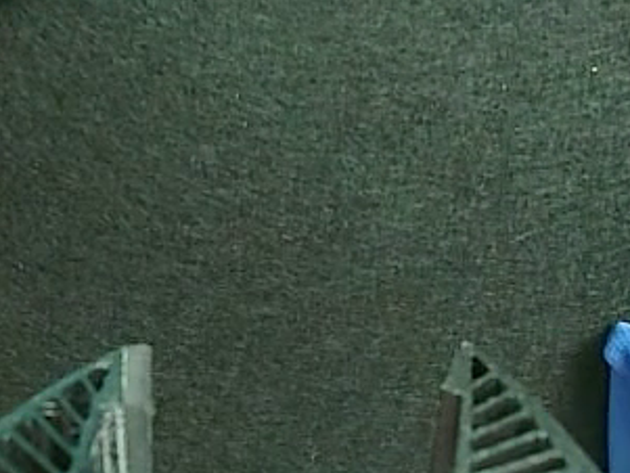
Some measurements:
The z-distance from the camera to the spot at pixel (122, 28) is 0.230 metres.
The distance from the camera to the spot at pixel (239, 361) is 0.253 metres.
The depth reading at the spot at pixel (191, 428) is 0.257 metres.
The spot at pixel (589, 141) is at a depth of 0.244 metres.
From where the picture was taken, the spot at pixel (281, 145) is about 0.239 metres away.
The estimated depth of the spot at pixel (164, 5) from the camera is 0.229 metres.
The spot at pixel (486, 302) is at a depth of 0.253 metres.
